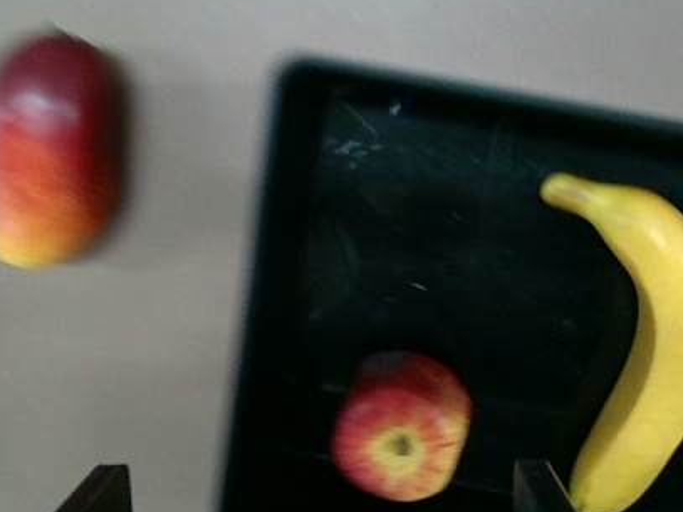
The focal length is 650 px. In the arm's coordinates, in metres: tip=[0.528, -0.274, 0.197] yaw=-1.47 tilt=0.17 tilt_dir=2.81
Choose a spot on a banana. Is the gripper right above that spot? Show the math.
Banana: at (651, 407)
Spot straight below the gripper: (375, 254)
Error right in the picture ≈ 0.144 m
Error up in the picture ≈ -0.072 m
Picture right, in the arm's axes = (cos(yaw), sin(yaw)) = (cos(-1.47), sin(-1.47)) = (0.101, -0.995)
Picture up, in the arm's axes = (-sin(yaw), cos(yaw)) = (0.995, 0.101)
Move = error right × picture right + error up × picture up = 0.144 × (0.101, -0.995) + (-0.072) × (0.995, 0.101) = (-0.057, -0.151) m
New position = tip + move = (0.528, -0.274) + (-0.057, -0.151) = (0.471, -0.425) m
Length of the move = √((-0.057)² + (-0.151)²) = 0.161 m
Lined up (within 0.02 m)? 0.161 ≥ 0.02, so no
